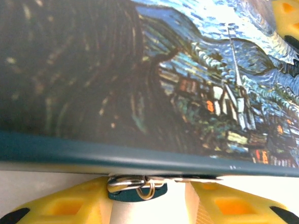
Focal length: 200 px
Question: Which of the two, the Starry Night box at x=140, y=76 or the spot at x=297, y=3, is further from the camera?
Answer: The spot at x=297, y=3.

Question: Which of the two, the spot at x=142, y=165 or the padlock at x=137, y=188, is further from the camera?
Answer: The padlock at x=137, y=188.

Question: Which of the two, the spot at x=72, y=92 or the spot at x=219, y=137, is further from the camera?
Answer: The spot at x=219, y=137.

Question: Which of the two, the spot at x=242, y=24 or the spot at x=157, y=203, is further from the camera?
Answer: The spot at x=157, y=203.

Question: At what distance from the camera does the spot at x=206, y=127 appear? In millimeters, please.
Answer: 60 millimetres.

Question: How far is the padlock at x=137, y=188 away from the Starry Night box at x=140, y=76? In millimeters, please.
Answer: 49 millimetres.

